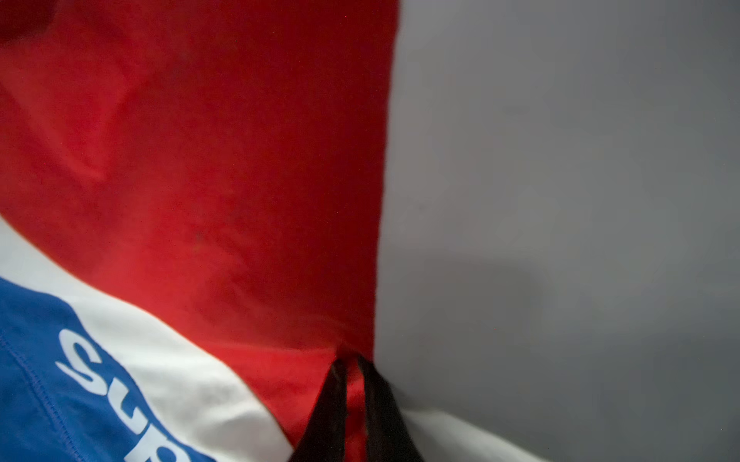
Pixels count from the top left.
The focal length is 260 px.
Estimate depth: the surface at (638, 400). I need it in millimeters. Roughly is fine. Number only.
=> 71
Which is nearer in depth, the surface at (112, 319) or the surface at (355, 71)?
=> surface at (355, 71)
From the camera's point of view, is the surface at (112, 77) more than 50 millimeters away?
=> yes
